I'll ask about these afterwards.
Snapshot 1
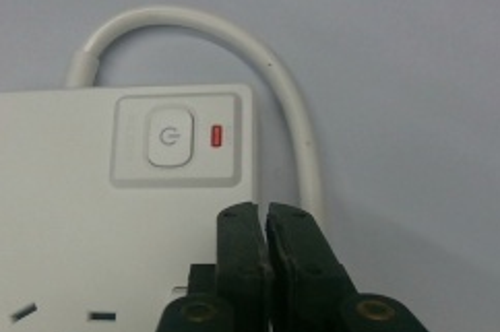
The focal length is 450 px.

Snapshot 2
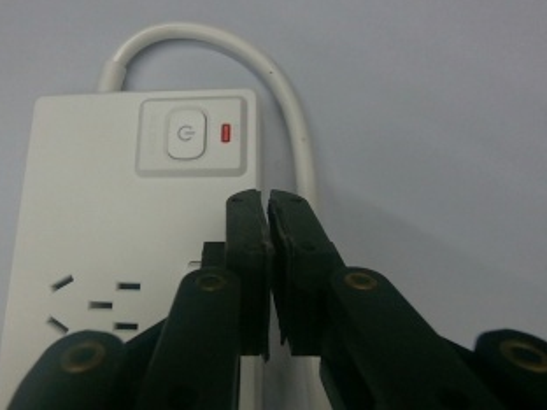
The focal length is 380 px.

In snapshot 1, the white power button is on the left.
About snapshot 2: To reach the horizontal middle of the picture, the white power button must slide right.
